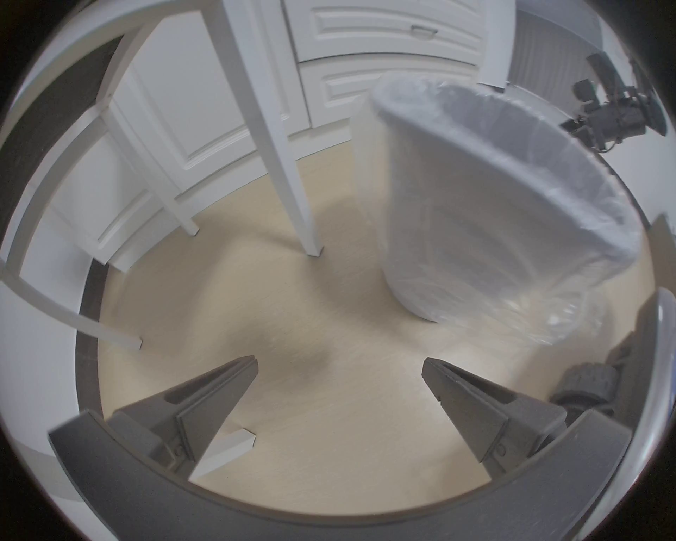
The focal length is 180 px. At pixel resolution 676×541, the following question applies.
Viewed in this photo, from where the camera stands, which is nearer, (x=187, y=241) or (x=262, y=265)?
(x=262, y=265)

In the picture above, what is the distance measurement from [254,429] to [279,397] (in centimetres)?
7.1

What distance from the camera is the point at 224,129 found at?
0.326 meters

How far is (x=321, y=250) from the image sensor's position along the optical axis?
33.1 centimetres

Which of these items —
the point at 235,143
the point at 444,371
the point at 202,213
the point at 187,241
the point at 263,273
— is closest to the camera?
the point at 444,371

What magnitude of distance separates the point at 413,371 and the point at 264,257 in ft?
1.059

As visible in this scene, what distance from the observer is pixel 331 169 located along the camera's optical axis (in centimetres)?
45.3

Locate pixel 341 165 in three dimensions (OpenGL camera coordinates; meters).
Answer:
(0.012, 0.290, -0.458)

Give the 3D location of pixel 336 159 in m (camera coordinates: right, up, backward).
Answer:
(-0.003, 0.322, -0.476)

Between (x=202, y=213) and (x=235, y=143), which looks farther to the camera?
(x=202, y=213)

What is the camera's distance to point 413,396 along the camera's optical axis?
8.11 inches

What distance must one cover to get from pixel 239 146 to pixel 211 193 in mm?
162

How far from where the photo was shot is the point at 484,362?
206mm

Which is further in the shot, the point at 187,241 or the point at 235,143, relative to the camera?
the point at 187,241

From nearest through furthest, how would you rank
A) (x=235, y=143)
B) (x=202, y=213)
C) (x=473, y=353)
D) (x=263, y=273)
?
(x=473, y=353)
(x=263, y=273)
(x=235, y=143)
(x=202, y=213)

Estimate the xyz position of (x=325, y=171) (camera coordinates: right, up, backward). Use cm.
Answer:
(-3.2, 26.7, -45.3)

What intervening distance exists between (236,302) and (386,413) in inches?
11.93

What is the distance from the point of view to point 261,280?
32.0 centimetres

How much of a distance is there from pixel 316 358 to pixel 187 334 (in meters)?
0.271

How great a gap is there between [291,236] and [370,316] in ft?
0.716

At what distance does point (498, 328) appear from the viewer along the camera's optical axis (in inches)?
8.85

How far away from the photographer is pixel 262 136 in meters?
0.138

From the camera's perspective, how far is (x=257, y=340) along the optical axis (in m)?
0.269
